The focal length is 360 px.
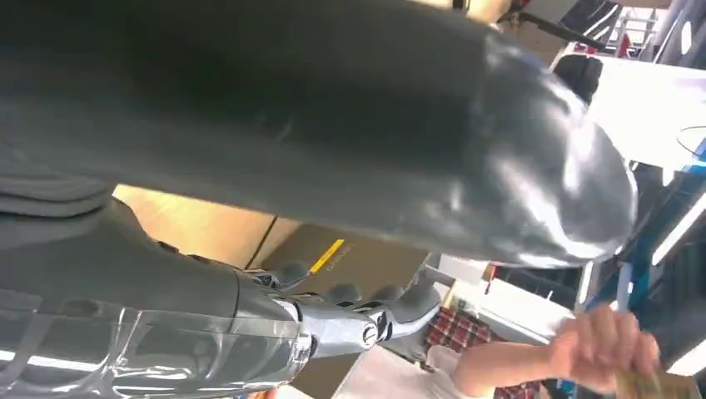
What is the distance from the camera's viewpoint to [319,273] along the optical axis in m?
0.490

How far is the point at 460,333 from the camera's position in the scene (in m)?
2.149

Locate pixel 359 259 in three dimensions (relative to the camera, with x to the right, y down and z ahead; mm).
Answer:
(7, 77, 483)

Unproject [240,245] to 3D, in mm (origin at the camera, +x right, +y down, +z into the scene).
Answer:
(-160, 61, 508)

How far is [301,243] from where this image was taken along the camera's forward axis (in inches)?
22.70

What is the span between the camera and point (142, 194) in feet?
1.138

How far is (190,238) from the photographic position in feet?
1.379

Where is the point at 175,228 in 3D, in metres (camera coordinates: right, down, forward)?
(-0.197, 0.029, 0.397)

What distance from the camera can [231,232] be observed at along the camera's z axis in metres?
0.483

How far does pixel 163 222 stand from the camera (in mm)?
379

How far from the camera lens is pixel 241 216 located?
1.604 ft

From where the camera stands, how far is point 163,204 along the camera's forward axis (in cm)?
37.2
